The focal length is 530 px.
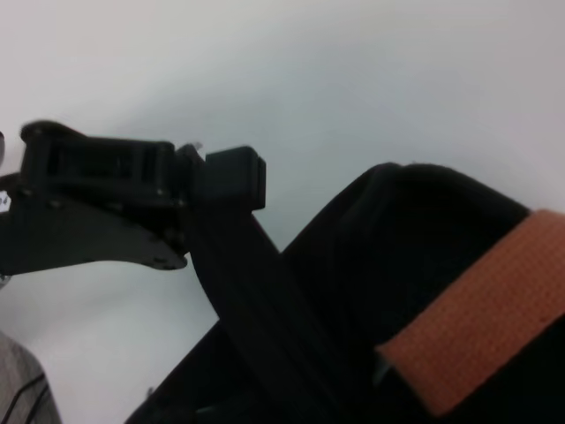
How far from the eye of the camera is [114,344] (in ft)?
1.08

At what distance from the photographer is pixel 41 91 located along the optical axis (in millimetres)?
417

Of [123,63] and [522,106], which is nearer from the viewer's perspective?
[522,106]

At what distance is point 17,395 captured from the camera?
118.1 centimetres

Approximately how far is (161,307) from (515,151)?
9.16 inches

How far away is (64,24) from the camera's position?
0.44 metres

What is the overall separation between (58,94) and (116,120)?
59 millimetres

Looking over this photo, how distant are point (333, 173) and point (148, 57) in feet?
0.57

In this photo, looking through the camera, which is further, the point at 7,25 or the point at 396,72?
the point at 7,25

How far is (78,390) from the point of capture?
1.063 ft

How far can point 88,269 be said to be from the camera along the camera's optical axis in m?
0.35

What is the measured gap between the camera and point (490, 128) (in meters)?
0.33

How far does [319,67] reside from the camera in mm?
369

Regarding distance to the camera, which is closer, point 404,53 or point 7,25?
point 404,53

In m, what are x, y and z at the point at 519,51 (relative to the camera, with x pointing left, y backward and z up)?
(-0.146, -0.341, 0.102)

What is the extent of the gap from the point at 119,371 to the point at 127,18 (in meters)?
0.27

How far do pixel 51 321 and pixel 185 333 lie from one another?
93 mm

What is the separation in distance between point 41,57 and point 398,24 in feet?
0.92

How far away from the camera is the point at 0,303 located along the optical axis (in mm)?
357

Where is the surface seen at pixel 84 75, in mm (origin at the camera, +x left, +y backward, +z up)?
(157, -414, 106)

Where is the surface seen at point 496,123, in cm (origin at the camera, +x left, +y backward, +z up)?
(-12.6, -32.8, 5.5)
